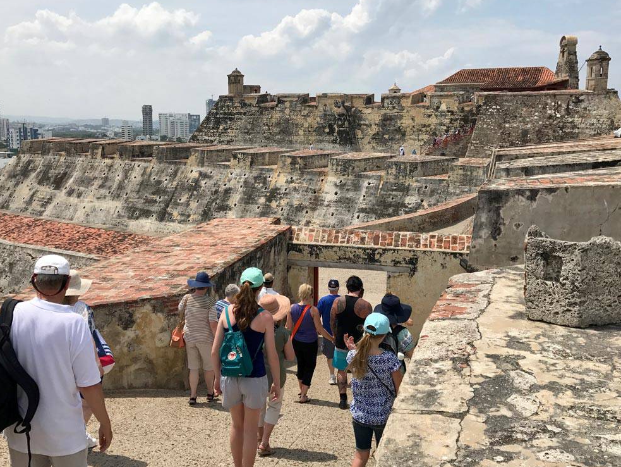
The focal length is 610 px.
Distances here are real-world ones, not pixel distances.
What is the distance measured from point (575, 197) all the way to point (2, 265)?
48.4 ft

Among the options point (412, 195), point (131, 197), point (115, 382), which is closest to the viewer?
point (115, 382)

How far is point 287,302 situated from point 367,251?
3.66 meters

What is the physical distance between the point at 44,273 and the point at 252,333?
5.10 feet

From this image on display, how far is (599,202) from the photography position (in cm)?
624

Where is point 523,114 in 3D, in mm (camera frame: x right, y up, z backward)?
(8188, 4561, -23438)

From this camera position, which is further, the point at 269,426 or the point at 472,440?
the point at 269,426

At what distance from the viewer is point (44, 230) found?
17.2m

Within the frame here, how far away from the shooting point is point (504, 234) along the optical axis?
22.1ft

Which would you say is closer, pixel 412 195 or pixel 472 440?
pixel 472 440

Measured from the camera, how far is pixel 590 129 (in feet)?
72.7

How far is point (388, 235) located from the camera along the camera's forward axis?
863cm

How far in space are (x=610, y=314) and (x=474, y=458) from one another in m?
1.99

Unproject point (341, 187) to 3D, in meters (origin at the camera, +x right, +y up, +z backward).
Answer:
(0.87, 1.29, -17.14)

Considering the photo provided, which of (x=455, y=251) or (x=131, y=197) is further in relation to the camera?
(x=131, y=197)

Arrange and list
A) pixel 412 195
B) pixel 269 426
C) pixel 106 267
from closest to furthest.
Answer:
pixel 269 426 → pixel 106 267 → pixel 412 195

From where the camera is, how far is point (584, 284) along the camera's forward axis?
3.96m

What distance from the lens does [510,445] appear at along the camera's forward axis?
2636mm

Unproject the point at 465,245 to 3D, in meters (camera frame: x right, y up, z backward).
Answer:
(2.05, -0.15, -8.10)

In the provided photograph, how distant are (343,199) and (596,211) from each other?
10865 millimetres

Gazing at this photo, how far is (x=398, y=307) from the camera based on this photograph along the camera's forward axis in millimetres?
4821

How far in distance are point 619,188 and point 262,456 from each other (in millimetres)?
4390

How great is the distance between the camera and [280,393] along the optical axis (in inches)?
182
